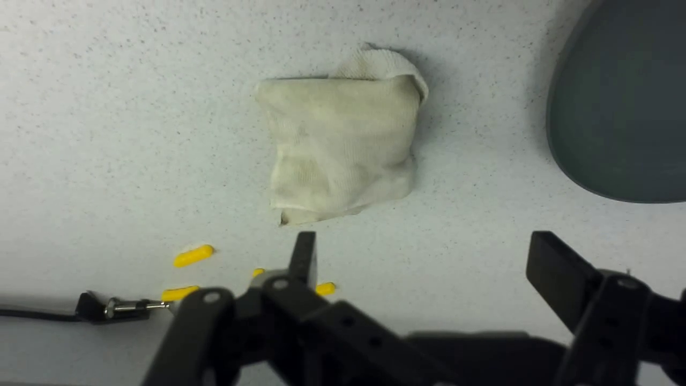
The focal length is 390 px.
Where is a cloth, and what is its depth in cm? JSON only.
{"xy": [341, 118], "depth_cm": 29.3}
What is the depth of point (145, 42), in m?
0.283
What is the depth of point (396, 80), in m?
0.283
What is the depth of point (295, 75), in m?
0.298
